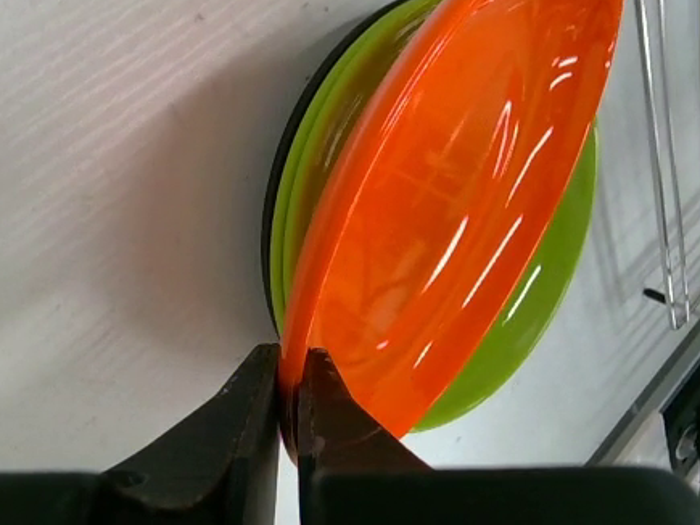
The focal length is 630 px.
Estimate the distance that separates the translucent orange plastic plate at x=452, y=186 and pixel x=115, y=41. Report lengths in inches. Answer: 4.2 in
Find which of the translucent orange plastic plate at x=452, y=186 and the lime-green plate at x=538, y=290 lies farther from the camera. Answer: The lime-green plate
Judging by depth only, is pixel x=18, y=316 nearer to the viewer than pixel x=369, y=245? Yes or no? Answer: Yes
Tell me the distance from the camera to pixel x=697, y=327. Report lengths in inches. Answer: 17.4 in
Can you measure pixel x=697, y=327 to the lime-green plate at x=538, y=290 (inches)? Answer: 9.7 in
Which is the far one, pixel x=230, y=405 or pixel x=380, y=2? Answer: Pixel x=380, y=2
